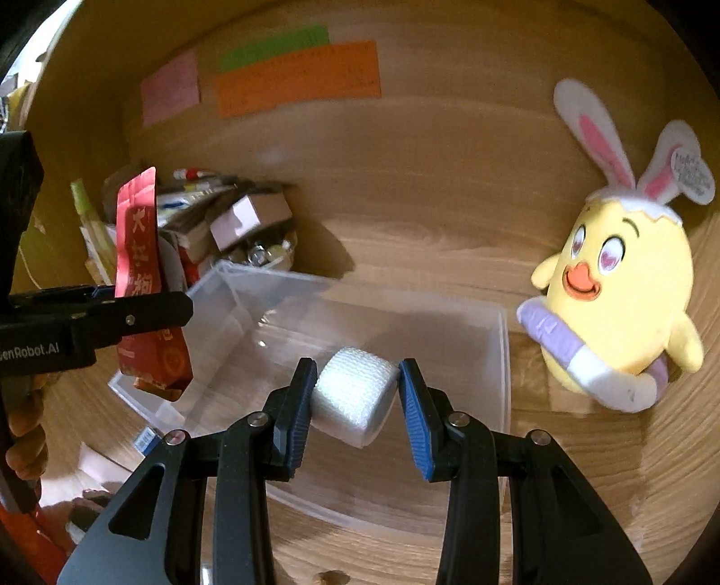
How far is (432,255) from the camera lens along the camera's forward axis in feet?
1.029

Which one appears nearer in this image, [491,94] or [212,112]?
[491,94]

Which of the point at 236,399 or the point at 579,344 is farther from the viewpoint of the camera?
the point at 236,399

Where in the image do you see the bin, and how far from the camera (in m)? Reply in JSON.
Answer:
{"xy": [500, 360], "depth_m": 0.156}

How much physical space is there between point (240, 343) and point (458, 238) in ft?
0.860

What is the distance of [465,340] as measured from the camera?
21.4 centimetres

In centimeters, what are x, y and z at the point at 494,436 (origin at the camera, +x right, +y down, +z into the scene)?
(4.5, 4.4, 7.3)

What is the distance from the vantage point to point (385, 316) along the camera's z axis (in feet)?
0.739

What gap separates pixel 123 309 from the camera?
0.092 meters

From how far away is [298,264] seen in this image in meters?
0.382

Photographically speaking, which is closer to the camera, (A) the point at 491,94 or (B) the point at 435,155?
(A) the point at 491,94

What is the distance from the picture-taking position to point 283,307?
0.854 feet

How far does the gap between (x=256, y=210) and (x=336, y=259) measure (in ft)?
0.418

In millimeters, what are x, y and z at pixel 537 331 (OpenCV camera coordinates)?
(139, 25, 179)

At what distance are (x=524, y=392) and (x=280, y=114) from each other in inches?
14.86

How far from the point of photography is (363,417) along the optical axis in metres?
0.094

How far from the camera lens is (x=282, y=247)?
0.301 metres

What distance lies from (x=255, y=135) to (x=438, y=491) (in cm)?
39.7
